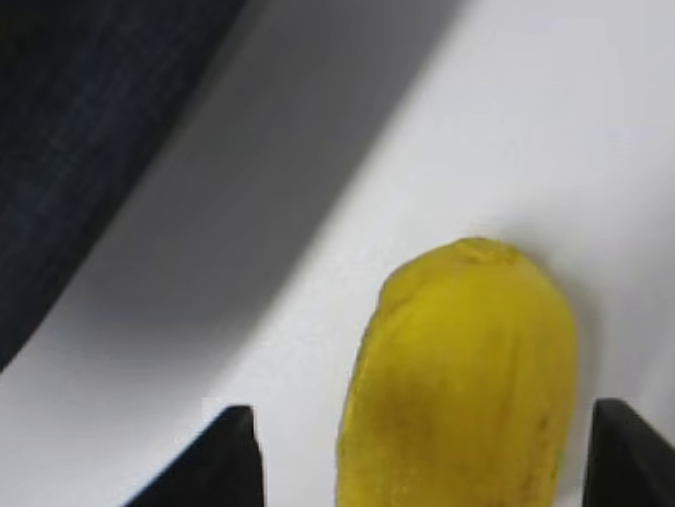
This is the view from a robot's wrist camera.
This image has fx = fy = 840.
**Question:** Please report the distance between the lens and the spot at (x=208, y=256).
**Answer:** Around 0.22 m

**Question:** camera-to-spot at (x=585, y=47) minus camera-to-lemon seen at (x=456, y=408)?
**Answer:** Around 0.04 m

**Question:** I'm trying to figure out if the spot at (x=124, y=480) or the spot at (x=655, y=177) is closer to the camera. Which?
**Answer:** The spot at (x=655, y=177)

